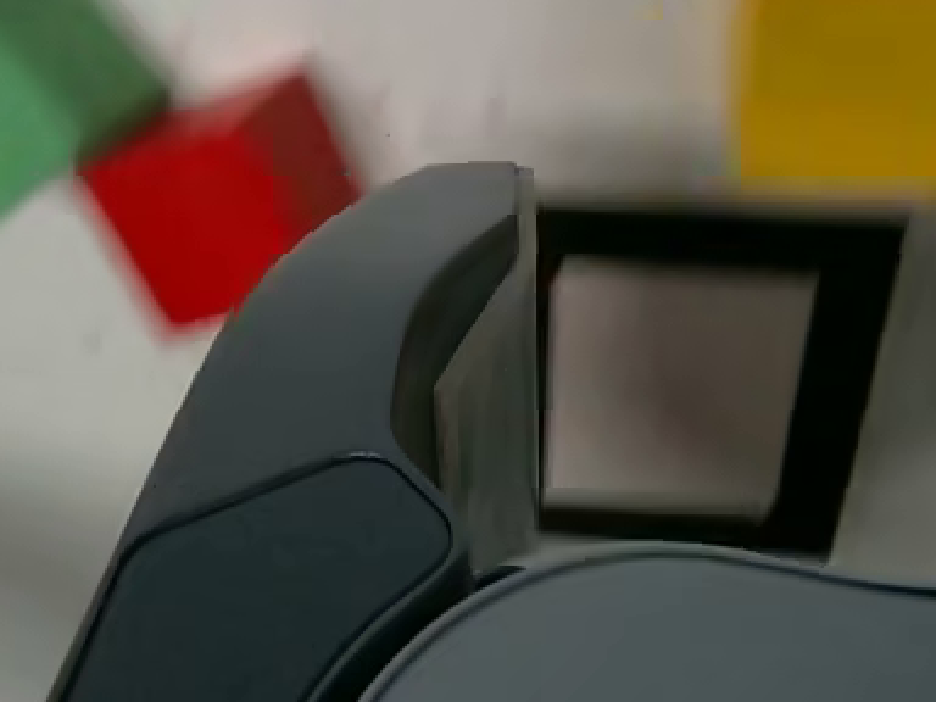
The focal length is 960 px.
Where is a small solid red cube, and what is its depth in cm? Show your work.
Location: (205, 196)
Edges: (128, 254), (329, 135)
Span in pixels = √((329 − 128)² + (254 − 135)²) = 234 px
Real span ≈ 4.9 cm
Distance from the camera = focal length × real span / span in pixels = 960 × 4.9 / 234 = 20.1 cm
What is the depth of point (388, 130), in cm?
20.7
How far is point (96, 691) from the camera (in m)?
0.063
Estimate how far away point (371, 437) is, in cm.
7.7
